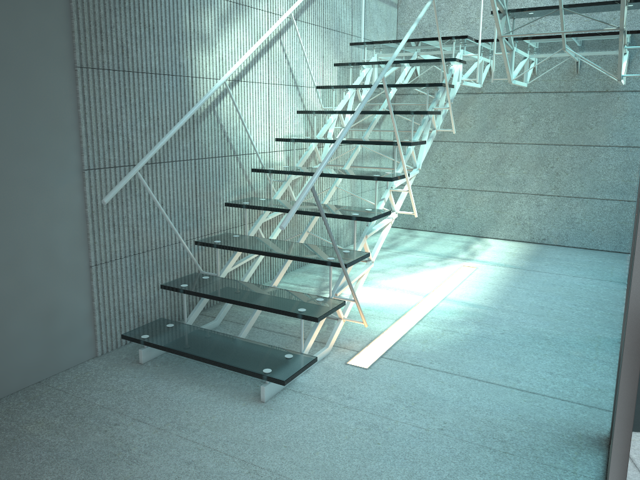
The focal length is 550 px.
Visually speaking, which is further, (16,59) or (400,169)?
(400,169)

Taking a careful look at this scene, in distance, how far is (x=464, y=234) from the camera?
191 inches

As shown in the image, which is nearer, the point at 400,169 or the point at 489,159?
the point at 400,169

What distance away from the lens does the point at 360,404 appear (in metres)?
2.02

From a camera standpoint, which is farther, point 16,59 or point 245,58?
point 245,58

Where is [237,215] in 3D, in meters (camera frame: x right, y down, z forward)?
(-0.47, -0.03, 3.14)

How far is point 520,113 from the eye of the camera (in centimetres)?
445

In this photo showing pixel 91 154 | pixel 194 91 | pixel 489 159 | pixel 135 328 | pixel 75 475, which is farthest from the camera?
pixel 489 159

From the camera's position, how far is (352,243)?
4.49 m

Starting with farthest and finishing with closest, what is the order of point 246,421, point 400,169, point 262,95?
1. point 262,95
2. point 400,169
3. point 246,421

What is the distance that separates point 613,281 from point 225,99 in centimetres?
265

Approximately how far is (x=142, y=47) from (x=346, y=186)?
2.16m

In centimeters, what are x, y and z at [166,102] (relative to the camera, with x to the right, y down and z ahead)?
(-72, -55, 259)

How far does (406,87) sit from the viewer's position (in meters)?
3.32

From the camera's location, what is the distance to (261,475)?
5.29 feet

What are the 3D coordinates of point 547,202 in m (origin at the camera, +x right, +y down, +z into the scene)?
(1.83, -0.15, 4.46)

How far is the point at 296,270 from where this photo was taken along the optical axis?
373 centimetres

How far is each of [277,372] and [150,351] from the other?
0.66 m

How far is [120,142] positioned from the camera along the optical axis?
2.38 metres

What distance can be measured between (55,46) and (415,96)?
3352 millimetres

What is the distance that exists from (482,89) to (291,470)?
3.73 m

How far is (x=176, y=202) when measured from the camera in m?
2.71

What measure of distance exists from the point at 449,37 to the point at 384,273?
62.1 inches
